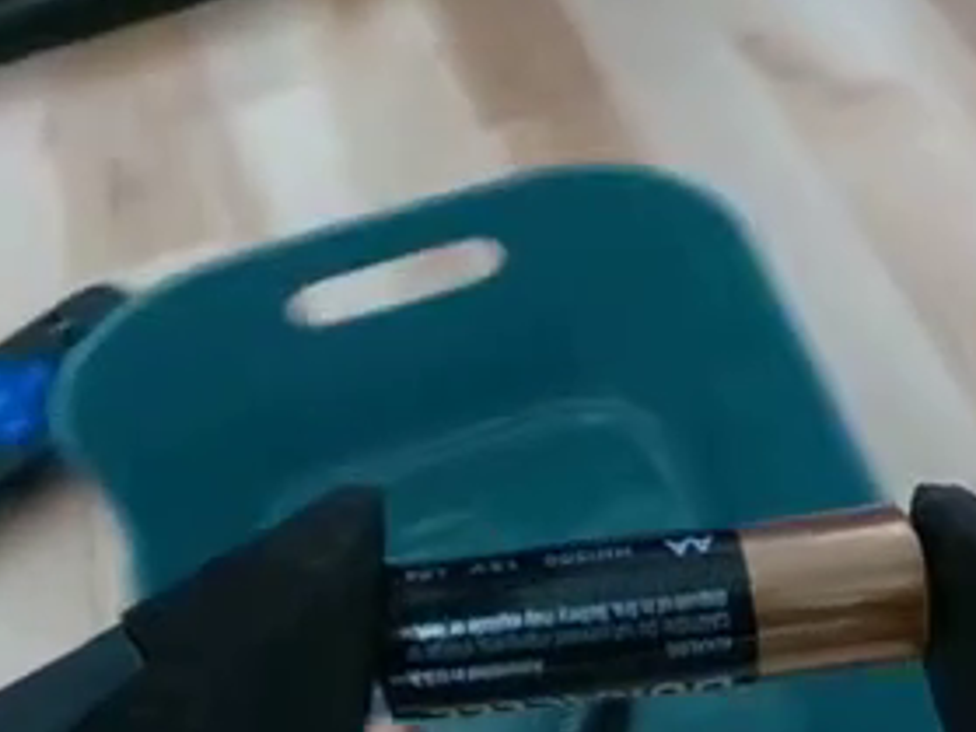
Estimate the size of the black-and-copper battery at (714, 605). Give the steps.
True span ~ 4.6 cm
Endpoints: (385, 646), (927, 580)
Span in the image = sqrt((927 - 385)**2 + (646 - 580)**2) = 546 px
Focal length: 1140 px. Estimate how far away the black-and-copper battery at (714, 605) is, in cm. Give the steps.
Distance = focal length * true span / span in the image = 1140 * 4.6 / 546 = 9.6 cm
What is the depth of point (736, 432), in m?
0.248
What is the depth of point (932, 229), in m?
0.321
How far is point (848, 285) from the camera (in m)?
0.313
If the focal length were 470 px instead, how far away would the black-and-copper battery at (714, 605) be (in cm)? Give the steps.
Distance = focal length * true span / span in the image = 470 * 4.6 / 546 = 4.0 cm
